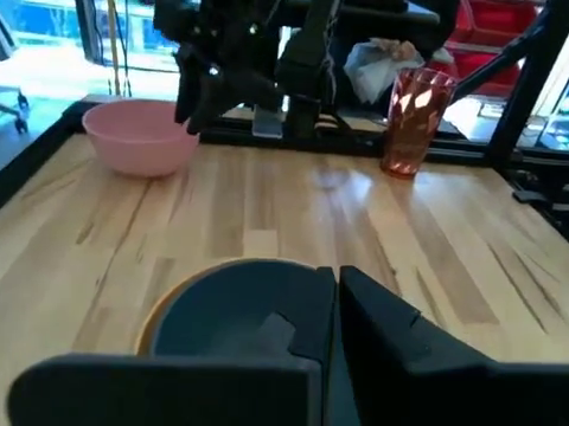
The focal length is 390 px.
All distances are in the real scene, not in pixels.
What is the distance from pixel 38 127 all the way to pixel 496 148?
2220 millimetres

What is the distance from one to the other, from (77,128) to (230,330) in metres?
0.502

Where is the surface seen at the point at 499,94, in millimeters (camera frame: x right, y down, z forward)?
(1572, -870, 2729)

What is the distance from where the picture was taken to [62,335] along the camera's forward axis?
319 mm

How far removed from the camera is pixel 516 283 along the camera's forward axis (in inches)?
17.01

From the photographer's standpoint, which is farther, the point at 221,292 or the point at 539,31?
the point at 539,31

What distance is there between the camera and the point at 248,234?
1.491 ft

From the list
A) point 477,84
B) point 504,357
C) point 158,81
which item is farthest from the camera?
point 158,81

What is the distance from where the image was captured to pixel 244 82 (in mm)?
385

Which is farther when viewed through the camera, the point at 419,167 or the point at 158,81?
the point at 158,81

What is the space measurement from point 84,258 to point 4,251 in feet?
0.252

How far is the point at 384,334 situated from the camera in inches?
2.56

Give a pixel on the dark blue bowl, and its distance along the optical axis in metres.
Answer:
(231, 310), 0.276 metres

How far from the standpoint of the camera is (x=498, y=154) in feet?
2.232

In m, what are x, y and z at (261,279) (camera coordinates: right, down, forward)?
(-0.017, 0.050, 0.289)

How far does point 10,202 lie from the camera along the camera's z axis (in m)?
0.451

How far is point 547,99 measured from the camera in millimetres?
2760

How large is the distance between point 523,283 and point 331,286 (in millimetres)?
443
